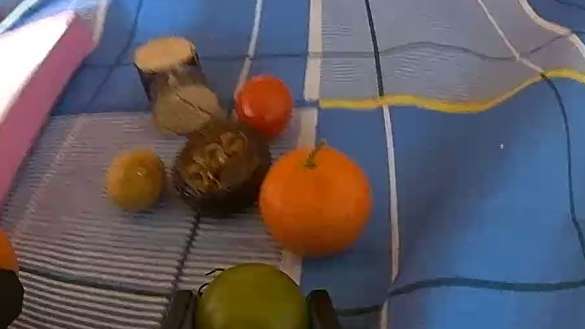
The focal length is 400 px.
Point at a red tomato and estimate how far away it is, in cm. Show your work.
Pixel: (264, 106)
Edges: (241, 87), (291, 120)
Span in pixels = √((291 - 241)² + (120 - 87)²) = 60 px
Actual span ≈ 2.7 cm
Distance = focal length · actual span / span in pixels = 400 · 2.7 / 60 = 18.0 cm
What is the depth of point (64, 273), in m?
0.16
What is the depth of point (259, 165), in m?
0.15
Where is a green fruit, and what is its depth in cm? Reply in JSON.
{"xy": [251, 323], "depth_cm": 10.2}
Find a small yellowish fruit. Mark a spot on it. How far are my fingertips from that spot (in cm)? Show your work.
Where the fingertips would meet: pixel (253, 303), depth ≈ 12.9 cm
Small yellowish fruit: pixel (135, 179), depth ≈ 15.9 cm
Forward = object depth - fingertip depth = 15.9 - 12.9 = 3.0 cm
Right of the fingertips ≈ -4.8 cm
Down from the fingertips ≈ -4.2 cm
Total distance = √(forward² + right² + down²) = √(3.0² + (-4.8)² + (-4.2)²) = 7.0 cm
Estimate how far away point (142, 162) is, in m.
0.16
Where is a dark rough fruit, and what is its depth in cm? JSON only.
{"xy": [222, 166], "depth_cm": 15.3}
